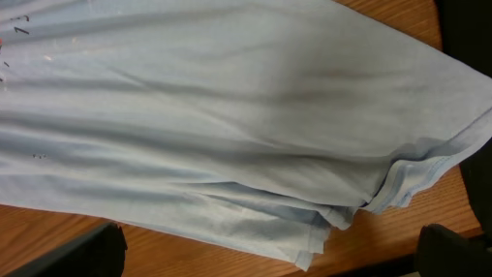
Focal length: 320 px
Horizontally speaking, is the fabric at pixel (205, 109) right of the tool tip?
no
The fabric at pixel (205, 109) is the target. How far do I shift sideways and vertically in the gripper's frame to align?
It's 6.4 centimetres to the left and 4.3 centimetres down in the gripper's frame.
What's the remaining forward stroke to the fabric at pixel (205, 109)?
I'd say 21.3 centimetres.
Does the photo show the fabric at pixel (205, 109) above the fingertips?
Yes.
